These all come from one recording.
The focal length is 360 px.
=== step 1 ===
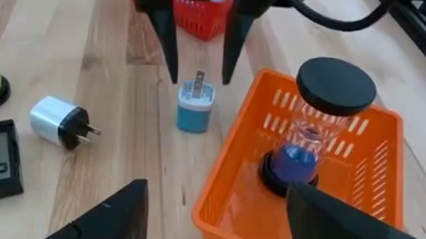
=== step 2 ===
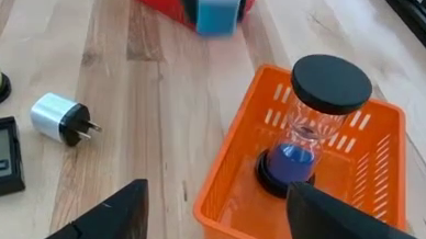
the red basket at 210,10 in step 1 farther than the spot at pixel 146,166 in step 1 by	95 mm
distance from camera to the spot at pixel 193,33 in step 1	408 mm
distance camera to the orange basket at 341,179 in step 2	294 mm
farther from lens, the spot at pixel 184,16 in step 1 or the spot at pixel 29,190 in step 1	the spot at pixel 184,16 in step 1
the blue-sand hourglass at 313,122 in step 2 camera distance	231 mm
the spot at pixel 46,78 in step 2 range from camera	326 mm
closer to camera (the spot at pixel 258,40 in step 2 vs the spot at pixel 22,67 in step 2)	the spot at pixel 22,67 in step 2
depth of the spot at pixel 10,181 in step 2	235 mm
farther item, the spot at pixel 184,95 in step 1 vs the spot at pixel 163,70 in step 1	the spot at pixel 163,70 in step 1
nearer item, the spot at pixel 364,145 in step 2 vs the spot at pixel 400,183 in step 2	the spot at pixel 400,183 in step 2
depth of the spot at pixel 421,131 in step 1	359 mm
